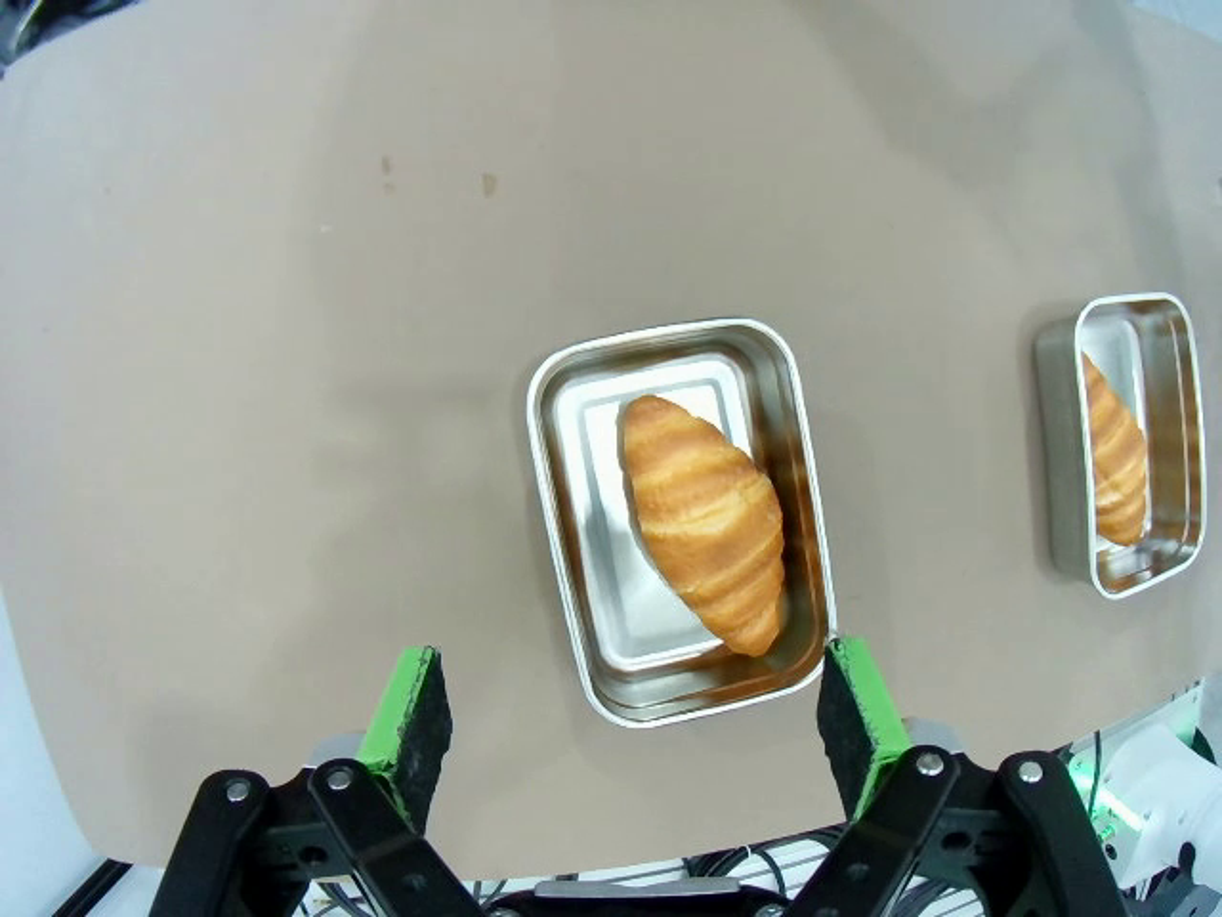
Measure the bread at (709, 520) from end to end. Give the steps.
Physical size ≈ 12.7 cm
Edges: (686, 410), (737, 651)
Apparent size = √((737 − 686)² + (651 − 410)²) = 246 px
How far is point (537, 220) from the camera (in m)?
0.352
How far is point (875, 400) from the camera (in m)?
0.375
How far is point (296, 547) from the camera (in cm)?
35.4
